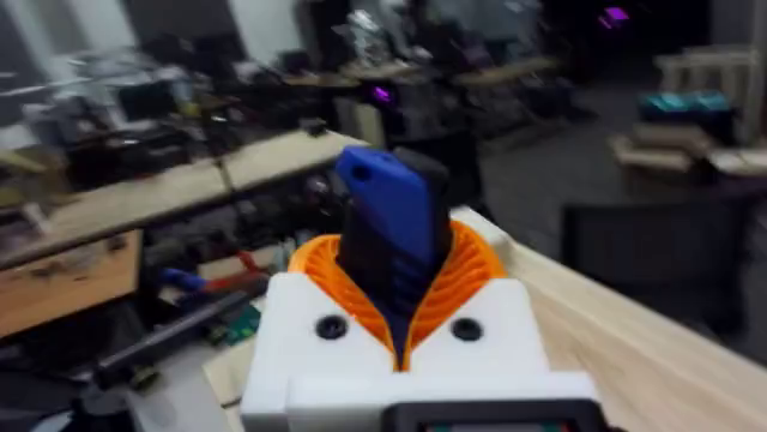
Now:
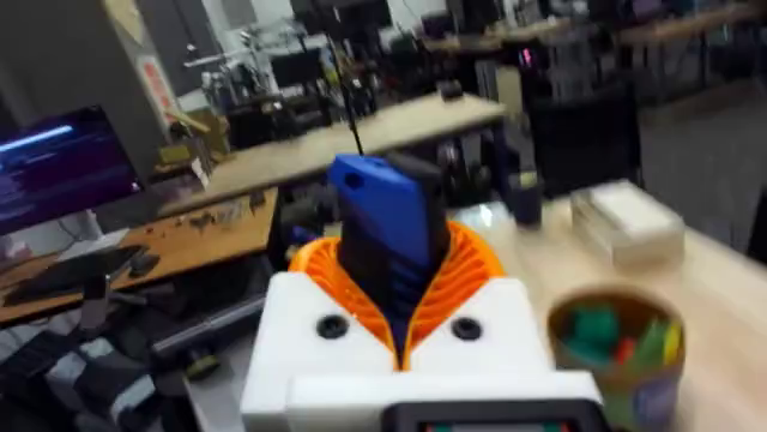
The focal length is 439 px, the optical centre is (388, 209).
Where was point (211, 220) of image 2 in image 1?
[60, 269]
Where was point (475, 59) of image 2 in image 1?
[333, 96]
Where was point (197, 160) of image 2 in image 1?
[31, 204]
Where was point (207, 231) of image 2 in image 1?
[56, 281]
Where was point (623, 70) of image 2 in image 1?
[464, 108]
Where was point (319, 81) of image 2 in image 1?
[172, 114]
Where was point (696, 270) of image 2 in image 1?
[521, 268]
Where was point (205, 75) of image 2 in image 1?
[30, 107]
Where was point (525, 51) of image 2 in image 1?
[380, 89]
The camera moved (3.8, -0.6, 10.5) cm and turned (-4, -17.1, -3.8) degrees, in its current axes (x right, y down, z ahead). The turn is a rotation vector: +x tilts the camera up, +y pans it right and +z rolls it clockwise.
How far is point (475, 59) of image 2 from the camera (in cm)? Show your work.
In image 1: (333, 96)
Lens distortion: small
Without the rotation = (333, 96) rotated by (4, 17.1, 3.8) degrees = (474, 62)
Disparity in y = 62 - 59 = 3 px, too small to triangulate
Depth ~ 499.9 cm
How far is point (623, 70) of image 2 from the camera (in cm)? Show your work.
In image 1: (464, 108)
Lens distortion: small
Without the rotation = (464, 108) rotated by (4, 17.1, 3.8) degrees = (623, 73)
Disparity in y = 73 - 70 = 3 px, too small to triangulate
Depth ~ 416.1 cm
